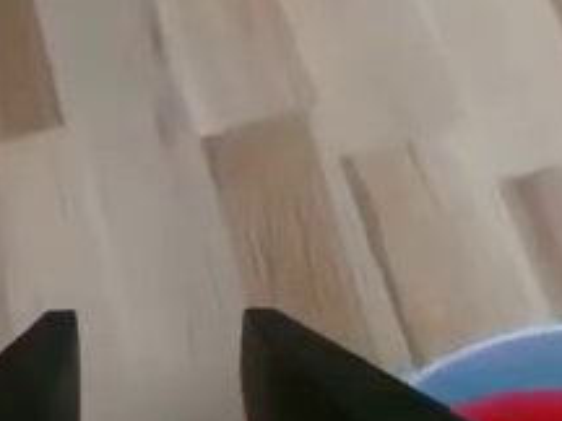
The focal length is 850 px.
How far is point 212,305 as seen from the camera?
0.942 feet

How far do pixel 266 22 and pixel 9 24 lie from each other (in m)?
0.10

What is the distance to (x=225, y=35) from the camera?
1.049 ft

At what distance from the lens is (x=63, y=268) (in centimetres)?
28.7

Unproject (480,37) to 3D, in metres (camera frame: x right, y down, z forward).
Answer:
(0.069, -0.062, 0.326)

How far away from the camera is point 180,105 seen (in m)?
0.31

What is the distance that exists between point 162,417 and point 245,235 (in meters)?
0.07

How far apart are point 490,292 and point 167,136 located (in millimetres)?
120

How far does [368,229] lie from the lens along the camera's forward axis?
0.30 metres

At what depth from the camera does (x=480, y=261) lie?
0.982ft

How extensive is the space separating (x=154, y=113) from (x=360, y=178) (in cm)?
7.6

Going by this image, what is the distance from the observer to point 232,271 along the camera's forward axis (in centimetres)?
29.1

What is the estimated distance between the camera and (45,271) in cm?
28.6

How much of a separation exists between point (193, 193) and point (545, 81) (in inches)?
5.08

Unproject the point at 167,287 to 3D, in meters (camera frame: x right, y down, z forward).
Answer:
(-0.039, 0.026, 0.288)

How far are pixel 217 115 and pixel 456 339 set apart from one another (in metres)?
0.11

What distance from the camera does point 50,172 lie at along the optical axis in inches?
11.70

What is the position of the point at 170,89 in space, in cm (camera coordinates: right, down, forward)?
(-4.1, -4.5, 31.1)
